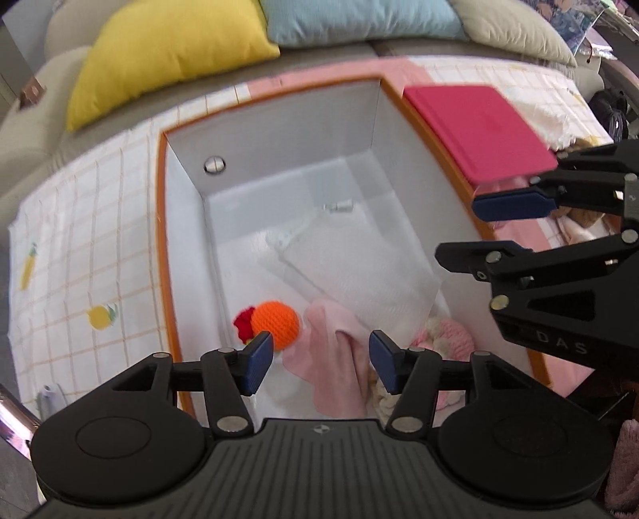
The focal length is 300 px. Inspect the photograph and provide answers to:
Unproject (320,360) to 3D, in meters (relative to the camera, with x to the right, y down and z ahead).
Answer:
(0.000, 0.079, 0.242)

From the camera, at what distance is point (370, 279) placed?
28.1cm

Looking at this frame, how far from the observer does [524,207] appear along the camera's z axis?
13.4 cm

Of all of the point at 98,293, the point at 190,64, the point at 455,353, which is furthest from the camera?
the point at 190,64

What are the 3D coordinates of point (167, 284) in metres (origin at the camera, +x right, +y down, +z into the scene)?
(-0.096, 0.012, 0.169)

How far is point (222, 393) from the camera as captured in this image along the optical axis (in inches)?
2.83

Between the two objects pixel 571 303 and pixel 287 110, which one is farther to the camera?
pixel 287 110

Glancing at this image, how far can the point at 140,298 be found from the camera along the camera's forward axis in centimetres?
28.1

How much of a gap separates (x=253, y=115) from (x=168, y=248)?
0.14 m

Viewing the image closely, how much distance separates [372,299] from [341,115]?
18.4 centimetres

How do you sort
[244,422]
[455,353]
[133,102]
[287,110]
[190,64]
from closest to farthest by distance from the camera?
1. [244,422]
2. [455,353]
3. [287,110]
4. [190,64]
5. [133,102]

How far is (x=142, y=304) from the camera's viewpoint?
0.913ft

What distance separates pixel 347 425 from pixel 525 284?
7.8cm

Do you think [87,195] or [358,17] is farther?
[358,17]

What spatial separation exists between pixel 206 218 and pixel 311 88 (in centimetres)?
17.7

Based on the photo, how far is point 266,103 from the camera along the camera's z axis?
23.4cm

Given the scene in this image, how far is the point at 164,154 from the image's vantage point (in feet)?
0.71

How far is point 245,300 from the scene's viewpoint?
277 millimetres

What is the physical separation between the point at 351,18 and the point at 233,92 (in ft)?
0.80

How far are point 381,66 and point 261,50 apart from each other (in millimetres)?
202

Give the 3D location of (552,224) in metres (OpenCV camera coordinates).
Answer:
(0.304, -0.055, 0.301)

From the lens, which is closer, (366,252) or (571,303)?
(571,303)

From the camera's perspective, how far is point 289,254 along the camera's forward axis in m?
0.29
